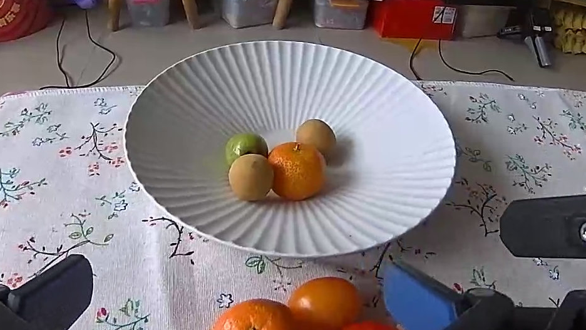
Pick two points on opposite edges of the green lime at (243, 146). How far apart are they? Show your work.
Actual size ≈ 2.5 cm
Edges: (224, 152), (264, 140)
Size in pixels = sqrt((264 - 224)^2 + (152 - 140)^2) = 42 px
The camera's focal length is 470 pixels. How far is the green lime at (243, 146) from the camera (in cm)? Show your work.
Depth = focal length * actual size / size in pixels = 470 * 2.5 / 42 = 28.0 cm
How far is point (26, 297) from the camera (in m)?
0.10
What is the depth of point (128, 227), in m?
0.27
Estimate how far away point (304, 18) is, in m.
1.25
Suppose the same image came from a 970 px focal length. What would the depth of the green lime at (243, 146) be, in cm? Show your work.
Depth = focal length * actual size / size in pixels = 970 * 2.5 / 42 = 57.7 cm
